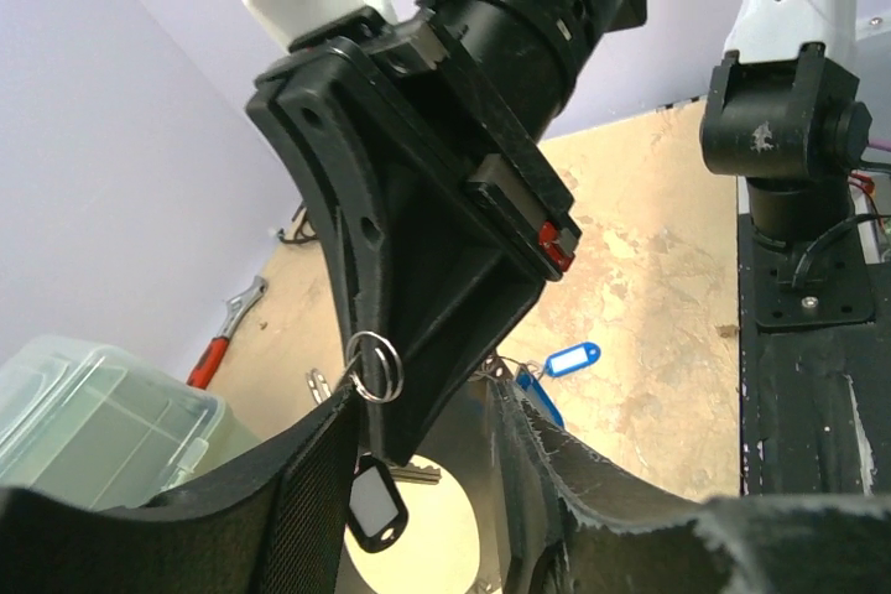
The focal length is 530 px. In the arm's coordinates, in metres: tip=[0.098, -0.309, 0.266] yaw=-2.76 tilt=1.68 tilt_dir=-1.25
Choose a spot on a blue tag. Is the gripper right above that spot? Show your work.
Blue tag: at (576, 358)
Going straight down, the gripper lands: below the picture
Error right in the picture ≈ -0.008 m
Error up in the picture ≈ 0.210 m
Picture right, in the arm's axes = (cos(yaw), sin(yaw)) = (cos(-2.76), sin(-2.76)) = (-0.928, -0.372)
Picture up, in the arm's axes = (-sin(yaw), cos(yaw)) = (0.372, -0.928)
Move = error right · picture right + error up · picture up = -0.008 · (-0.928, -0.372) + 0.210 · (0.372, -0.928) = (0.086, -0.192) m
New position = tip + move = (0.098, -0.309) + (0.086, -0.192) = (0.184, -0.501) m
Distance to move = √(0.086² + (-0.192)²) = 0.210 m
Lined up (within 0.02 m)? 0.210 ≥ 0.02, so no
